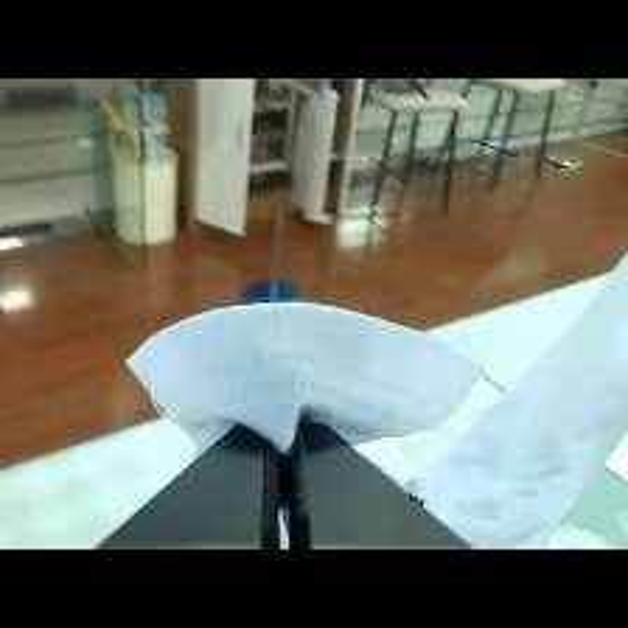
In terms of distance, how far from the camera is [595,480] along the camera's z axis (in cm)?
100.4

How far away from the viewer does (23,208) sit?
262.0 centimetres

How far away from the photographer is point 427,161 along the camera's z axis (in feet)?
12.245

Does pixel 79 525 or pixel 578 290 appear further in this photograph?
pixel 578 290

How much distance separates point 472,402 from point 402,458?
0.191 m

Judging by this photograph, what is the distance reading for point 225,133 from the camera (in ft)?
8.077

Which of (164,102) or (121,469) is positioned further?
(164,102)

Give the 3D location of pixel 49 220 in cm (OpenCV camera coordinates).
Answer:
(-96.9, -41.7, 268.0)

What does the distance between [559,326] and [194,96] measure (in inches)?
64.35

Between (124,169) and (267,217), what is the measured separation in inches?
29.30

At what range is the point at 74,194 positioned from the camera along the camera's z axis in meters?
2.686

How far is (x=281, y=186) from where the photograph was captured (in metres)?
2.969

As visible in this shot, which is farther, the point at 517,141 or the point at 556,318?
the point at 517,141

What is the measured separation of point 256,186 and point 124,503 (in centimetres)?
221.6

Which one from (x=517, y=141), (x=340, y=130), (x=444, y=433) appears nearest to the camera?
(x=444, y=433)

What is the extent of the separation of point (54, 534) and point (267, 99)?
2.244 metres

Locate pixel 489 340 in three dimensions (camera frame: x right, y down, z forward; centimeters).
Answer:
(36.9, 3.0, 126.4)

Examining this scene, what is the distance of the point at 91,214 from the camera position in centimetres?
274.7

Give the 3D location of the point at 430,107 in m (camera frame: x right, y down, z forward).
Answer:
(0.652, -1.027, 3.186)

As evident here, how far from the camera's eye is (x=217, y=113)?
244.5cm

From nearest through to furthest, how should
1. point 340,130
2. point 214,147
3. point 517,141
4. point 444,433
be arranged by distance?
point 444,433
point 214,147
point 340,130
point 517,141

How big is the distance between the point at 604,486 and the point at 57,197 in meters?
2.293

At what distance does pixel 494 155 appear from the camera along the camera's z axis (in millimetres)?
3891
